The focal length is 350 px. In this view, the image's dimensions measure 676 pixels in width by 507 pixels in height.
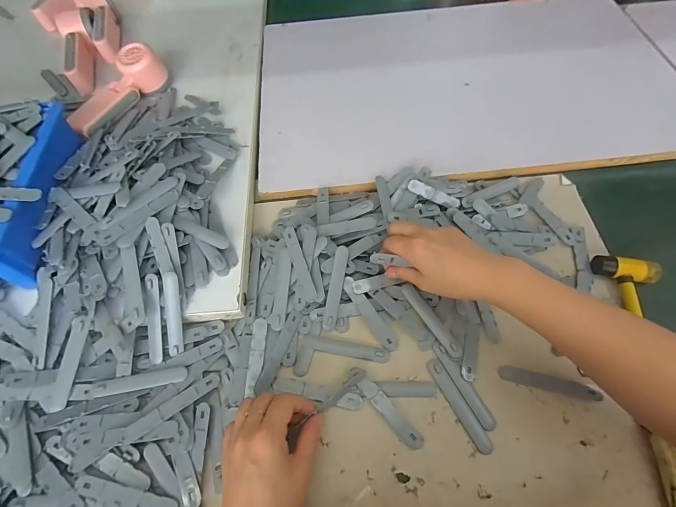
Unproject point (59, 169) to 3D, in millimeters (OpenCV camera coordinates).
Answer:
(-329, -99, 414)

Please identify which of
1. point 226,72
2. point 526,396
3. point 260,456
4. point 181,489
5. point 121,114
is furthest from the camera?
point 226,72

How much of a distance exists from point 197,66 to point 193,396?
0.515 meters

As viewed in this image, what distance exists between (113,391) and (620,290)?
1.816 ft

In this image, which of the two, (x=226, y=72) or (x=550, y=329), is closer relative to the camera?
(x=550, y=329)

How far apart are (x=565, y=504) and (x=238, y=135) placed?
55.4cm

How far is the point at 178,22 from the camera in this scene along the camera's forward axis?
0.656 m

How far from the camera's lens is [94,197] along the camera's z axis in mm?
384

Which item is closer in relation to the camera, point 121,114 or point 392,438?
point 392,438

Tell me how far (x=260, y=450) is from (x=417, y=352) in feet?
0.614

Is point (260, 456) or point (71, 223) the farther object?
point (71, 223)

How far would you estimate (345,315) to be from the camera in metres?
0.395

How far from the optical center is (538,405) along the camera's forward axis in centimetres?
34.6

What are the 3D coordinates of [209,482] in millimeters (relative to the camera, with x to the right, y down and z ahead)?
(-120, 215, 329)

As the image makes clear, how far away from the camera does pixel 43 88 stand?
0.555 meters

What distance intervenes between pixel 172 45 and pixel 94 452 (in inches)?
24.57

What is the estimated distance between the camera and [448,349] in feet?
1.214

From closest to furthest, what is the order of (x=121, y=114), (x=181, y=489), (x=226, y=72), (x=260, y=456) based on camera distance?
(x=260, y=456), (x=181, y=489), (x=121, y=114), (x=226, y=72)

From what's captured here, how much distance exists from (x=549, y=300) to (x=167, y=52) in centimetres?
68.2

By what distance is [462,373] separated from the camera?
364mm

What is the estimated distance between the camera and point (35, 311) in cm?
37.4

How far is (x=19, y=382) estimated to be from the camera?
34.5cm

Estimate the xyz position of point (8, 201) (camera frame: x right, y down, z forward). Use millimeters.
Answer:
(-322, -51, 342)
